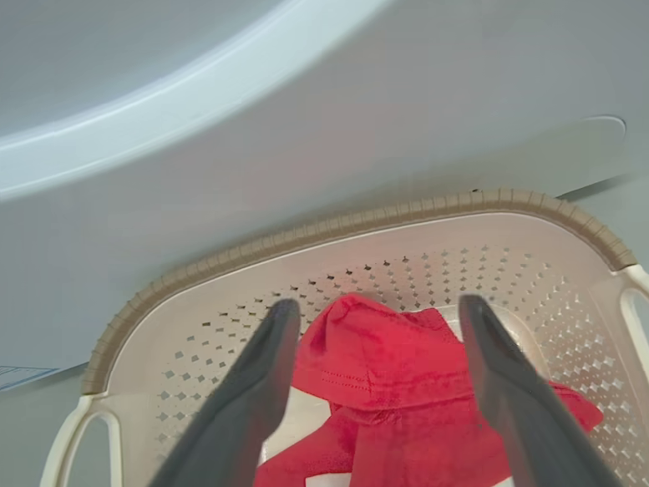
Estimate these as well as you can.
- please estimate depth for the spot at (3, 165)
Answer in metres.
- Maybe 0.170 m.
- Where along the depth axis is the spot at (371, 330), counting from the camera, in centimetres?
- Roughly 25.4 cm from the viewpoint.
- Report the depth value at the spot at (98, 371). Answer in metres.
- It's about 0.215 m away.
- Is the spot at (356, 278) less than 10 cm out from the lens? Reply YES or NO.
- NO.
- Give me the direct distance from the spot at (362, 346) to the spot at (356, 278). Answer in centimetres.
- About 4.3 cm apart.
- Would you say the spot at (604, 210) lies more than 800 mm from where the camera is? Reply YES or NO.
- NO.
